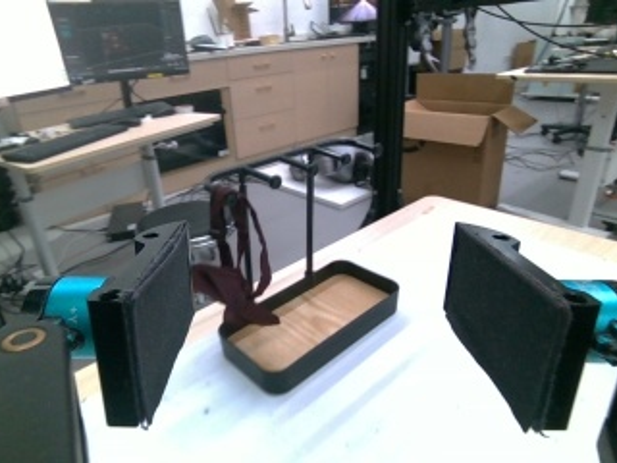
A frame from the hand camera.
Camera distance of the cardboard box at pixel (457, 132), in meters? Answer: 1.993m.
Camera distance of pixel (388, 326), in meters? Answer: 0.470m.
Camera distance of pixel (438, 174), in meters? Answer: 2.166m.
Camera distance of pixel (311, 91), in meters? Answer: 3.286m.
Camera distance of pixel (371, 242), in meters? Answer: 0.654m.
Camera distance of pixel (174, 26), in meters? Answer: 1.771m.
